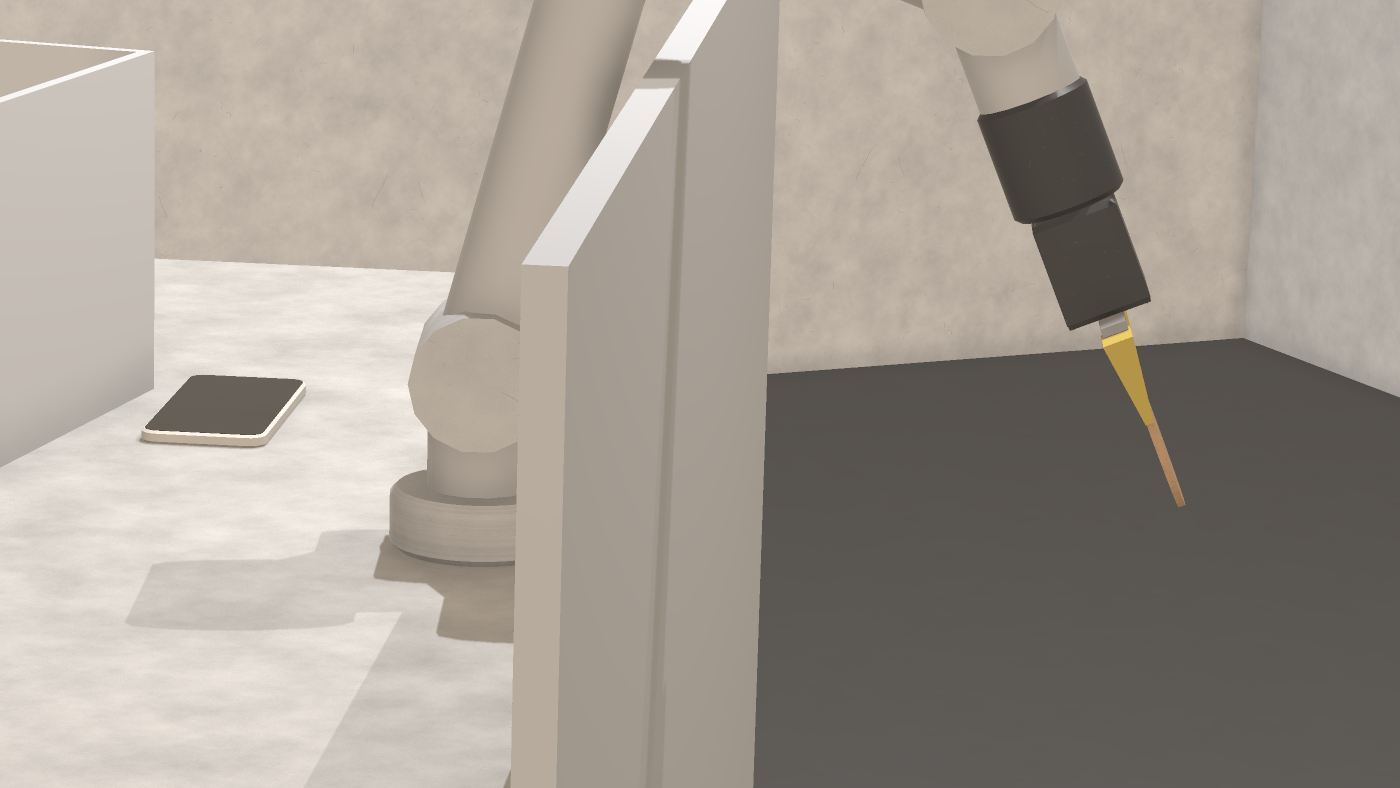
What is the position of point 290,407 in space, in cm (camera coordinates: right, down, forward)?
(-25.9, 0.9, 278.8)

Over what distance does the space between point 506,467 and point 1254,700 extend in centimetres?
268.0

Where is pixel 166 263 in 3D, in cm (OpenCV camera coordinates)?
(-39.3, -9.6, 324.6)

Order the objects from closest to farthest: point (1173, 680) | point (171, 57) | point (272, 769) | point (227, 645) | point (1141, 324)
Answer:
point (272, 769)
point (227, 645)
point (1173, 680)
point (171, 57)
point (1141, 324)

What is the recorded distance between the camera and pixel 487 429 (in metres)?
2.434

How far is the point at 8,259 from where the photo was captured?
103.09 inches

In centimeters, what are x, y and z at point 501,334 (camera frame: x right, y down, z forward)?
(-10.9, -3.3, 242.2)

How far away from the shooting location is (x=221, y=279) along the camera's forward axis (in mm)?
3195

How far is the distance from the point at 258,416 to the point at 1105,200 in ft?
1.992

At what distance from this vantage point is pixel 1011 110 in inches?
95.14

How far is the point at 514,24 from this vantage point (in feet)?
20.632

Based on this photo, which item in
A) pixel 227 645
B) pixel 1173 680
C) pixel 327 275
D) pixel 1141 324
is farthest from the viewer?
pixel 1141 324

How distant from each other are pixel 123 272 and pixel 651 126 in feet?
2.166

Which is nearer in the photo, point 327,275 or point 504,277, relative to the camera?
point 504,277

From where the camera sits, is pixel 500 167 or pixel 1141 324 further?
pixel 1141 324

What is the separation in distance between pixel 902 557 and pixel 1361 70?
4.681 feet

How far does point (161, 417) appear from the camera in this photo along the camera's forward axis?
2736mm

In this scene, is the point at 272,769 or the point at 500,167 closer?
the point at 272,769

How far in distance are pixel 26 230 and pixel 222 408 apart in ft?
0.639

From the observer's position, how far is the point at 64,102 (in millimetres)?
2675

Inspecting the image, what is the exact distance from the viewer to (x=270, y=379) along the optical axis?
9.343 feet

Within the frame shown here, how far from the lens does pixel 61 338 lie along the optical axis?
2702 millimetres

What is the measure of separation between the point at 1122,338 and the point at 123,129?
0.713 m
